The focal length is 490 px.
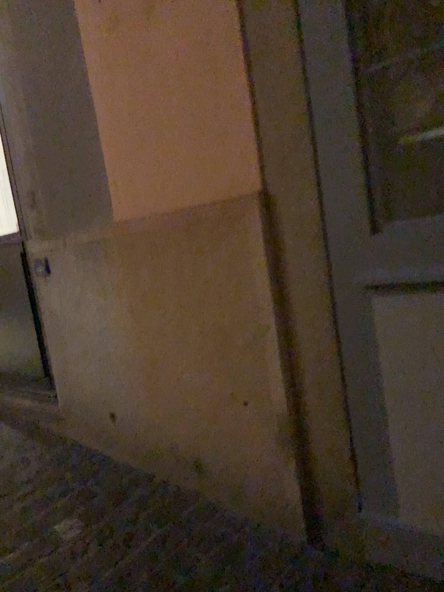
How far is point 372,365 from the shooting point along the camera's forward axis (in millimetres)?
1341

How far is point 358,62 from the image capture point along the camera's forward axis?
123cm

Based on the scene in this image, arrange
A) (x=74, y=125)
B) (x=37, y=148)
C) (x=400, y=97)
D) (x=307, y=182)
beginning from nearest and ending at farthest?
1. (x=400, y=97)
2. (x=307, y=182)
3. (x=74, y=125)
4. (x=37, y=148)

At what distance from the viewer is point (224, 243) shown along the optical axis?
5.07 ft

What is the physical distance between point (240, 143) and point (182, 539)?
4.13ft

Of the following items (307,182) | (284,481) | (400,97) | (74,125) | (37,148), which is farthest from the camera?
(37,148)

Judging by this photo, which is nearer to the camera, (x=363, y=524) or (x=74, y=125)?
(x=363, y=524)

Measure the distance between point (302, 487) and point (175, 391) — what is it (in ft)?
1.86

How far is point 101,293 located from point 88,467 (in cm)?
73

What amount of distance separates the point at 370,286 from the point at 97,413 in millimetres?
1448

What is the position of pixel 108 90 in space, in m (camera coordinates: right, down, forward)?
(-0.41, -0.72, 1.78)

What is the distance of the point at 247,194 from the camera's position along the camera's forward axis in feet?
4.81

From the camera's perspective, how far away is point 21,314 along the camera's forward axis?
2.62 metres

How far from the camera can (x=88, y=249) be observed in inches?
79.6

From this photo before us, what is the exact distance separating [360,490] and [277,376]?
1.32 ft

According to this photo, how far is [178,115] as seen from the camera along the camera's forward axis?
158cm

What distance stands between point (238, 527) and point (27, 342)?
1610 millimetres

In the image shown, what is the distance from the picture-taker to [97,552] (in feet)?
5.12

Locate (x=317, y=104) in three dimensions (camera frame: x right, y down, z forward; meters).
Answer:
(0.25, -0.49, 1.29)

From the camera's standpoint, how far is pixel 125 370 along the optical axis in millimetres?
2012

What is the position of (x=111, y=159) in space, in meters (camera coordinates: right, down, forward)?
(-0.41, -0.49, 1.84)

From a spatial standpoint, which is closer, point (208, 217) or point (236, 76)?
point (236, 76)
